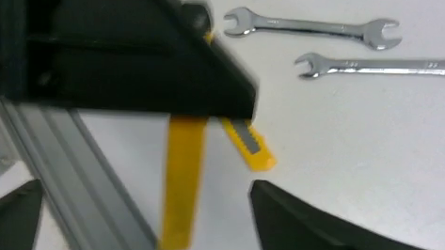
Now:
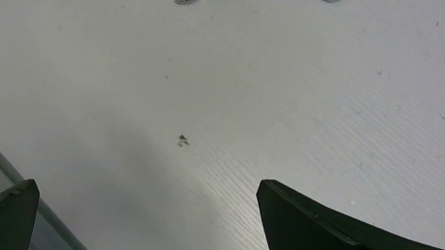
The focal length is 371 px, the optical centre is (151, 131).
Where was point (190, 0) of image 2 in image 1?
[314, 76]
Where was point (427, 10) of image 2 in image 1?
out of view
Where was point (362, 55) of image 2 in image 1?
out of view
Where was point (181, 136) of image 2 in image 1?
hidden
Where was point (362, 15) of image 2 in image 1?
out of view
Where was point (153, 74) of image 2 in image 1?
[271, 144]
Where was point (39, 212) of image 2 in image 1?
out of view
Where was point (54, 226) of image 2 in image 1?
out of view
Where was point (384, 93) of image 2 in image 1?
out of view
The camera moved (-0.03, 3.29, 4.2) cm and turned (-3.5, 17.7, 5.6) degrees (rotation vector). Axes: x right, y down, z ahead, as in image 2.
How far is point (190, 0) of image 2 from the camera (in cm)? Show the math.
Same point in image 1: (314, 76)
Lens distortion: small
Without the rotation = (314, 76) rotated by (3.5, -17.7, -5.6) degrees = (185, 48)
Shift in y = 48 - 0 = 48 px
Pixels from centre = 48 - 131 = -83 px
Depth = (focal length * move down - pixels from centre * move ahead) / shift = (371 * 3.29 - (-83) * 4.2) / 48 = (1220.59 - (-348.6)) / 48 = 1569.19 / 48 = 32.7 cm
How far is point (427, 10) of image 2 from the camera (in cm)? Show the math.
Same point in image 1: out of view, so can't triangulate
Depth ~ 30.6 cm
